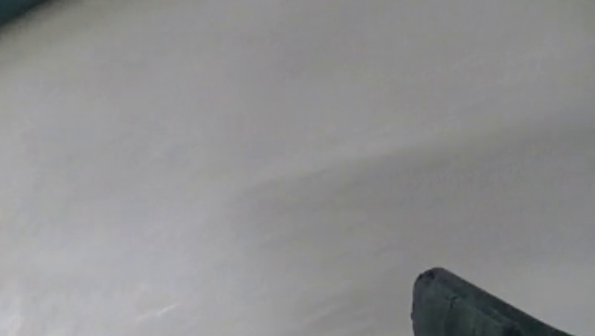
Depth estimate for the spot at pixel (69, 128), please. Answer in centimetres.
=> 23.7 cm
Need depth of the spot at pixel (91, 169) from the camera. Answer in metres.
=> 0.235 m
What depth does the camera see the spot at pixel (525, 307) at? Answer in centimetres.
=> 20.9 cm
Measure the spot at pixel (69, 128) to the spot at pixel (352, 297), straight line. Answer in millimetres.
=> 106 mm
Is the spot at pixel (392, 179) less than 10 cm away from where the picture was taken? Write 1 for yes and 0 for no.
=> 0
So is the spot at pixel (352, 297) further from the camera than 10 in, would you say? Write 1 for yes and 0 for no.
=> 0
